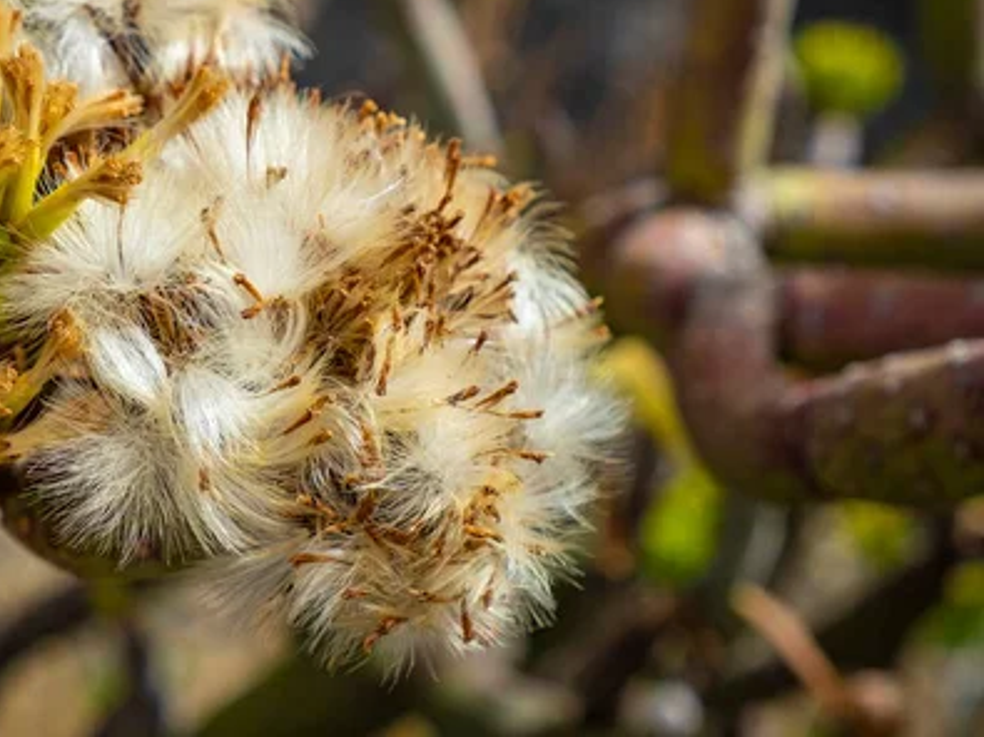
A gripper closing on the dandelion-like seed puff seen at [322, 382] needs an opening of about 0.060 m.
Measured in 3D, the distance from the dandelion-like seed puff seen at [322, 382] to the thin twig seen at [434, 21] is 0.166 m.
